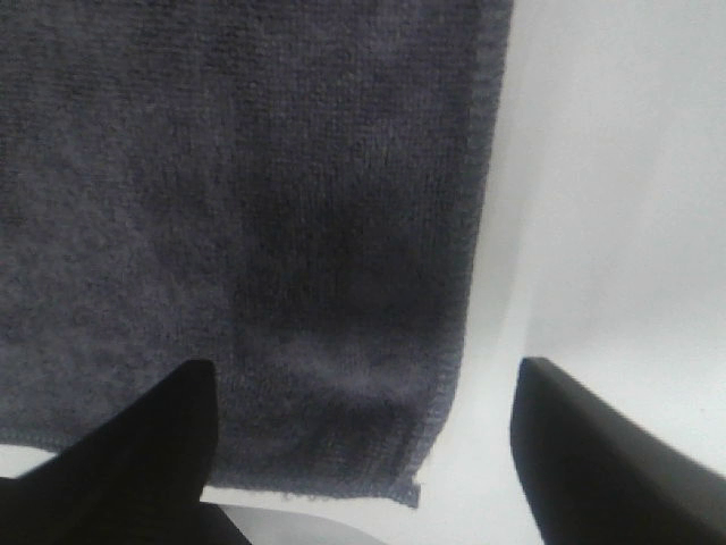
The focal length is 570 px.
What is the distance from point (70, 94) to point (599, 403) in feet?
0.40

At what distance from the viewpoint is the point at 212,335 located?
0.15 meters

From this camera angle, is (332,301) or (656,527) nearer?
(656,527)

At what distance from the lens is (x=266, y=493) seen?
0.614ft

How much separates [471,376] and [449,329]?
2.0 cm

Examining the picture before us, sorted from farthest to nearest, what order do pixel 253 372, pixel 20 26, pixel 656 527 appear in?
pixel 253 372 > pixel 20 26 > pixel 656 527

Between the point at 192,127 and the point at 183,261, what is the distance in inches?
1.40

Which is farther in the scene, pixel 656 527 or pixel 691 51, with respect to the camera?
pixel 691 51

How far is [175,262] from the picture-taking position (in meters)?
0.14

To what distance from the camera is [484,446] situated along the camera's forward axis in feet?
0.58

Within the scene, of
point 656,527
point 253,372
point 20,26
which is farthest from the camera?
point 253,372

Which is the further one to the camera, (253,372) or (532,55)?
(253,372)

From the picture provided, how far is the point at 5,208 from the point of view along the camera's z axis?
0.14 m

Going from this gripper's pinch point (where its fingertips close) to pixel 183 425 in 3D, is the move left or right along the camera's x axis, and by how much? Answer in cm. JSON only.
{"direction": "left", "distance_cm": 3.1}

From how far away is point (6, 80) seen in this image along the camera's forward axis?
0.403 feet

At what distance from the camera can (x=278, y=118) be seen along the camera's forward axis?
0.12m

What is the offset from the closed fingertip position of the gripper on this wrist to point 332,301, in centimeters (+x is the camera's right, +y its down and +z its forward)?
(-0.8, -1.9, 2.6)

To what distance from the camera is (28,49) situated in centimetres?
11.9

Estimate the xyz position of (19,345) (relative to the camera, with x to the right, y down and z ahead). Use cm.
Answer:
(-9.5, 2.6, 15.9)

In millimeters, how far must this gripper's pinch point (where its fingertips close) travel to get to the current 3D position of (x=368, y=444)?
53

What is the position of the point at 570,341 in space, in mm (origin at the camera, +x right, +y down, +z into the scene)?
(56, 24, 155)

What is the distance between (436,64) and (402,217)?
0.04 meters

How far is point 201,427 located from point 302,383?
0.06m

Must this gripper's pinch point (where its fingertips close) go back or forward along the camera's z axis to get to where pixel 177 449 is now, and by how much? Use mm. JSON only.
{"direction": "back", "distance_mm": 24}

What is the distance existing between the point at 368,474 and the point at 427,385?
34mm

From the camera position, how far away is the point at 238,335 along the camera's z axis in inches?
6.07

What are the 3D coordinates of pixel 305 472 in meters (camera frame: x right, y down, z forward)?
(-0.017, 0.065, 0.169)
